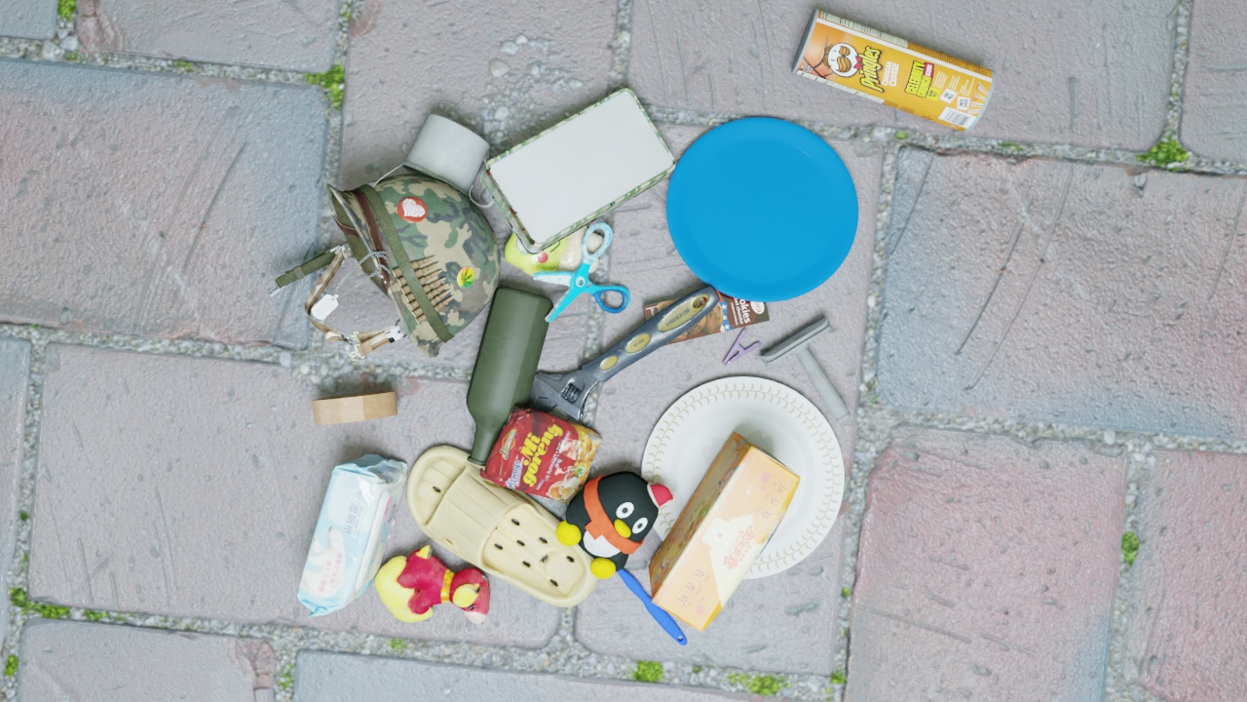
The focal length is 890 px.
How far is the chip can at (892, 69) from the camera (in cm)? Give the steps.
Edge pixels: (804, 40), (987, 105)
Real size across the view ≈ 22.4 cm
Apparent size = √((987 - 804)² + (105 - 40)²) = 194 px
Distance = focal length × real size / apparent size = 890 × 22.4 / 194 = 102.8 cm
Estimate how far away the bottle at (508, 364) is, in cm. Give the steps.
Edge pixels: (525, 291), (479, 465)
Real size across the view ≈ 21.1 cm
Apparent size = √((525 - 479)² + (465 - 291)²) = 180 px
Distance = focal length × real size / apparent size = 890 × 21.1 / 180 = 104.3 cm
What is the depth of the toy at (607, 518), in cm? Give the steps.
Edge pixels: (663, 485), (595, 577)
Real size across the view ≈ 13.1 cm
Apparent size = √((663 - 595)² + (577 - 485)²) = 114 px
Distance = focal length × real size / apparent size = 890 × 13.1 / 114 = 102.3 cm
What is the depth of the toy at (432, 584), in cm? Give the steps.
Edge pixels: (374, 584), (489, 584)
Real size across the view ≈ 13.6 cm
Apparent size = 489 - 374 = 115 px
Distance = focal length × real size / apparent size = 890 × 13.6 / 115 = 105.3 cm
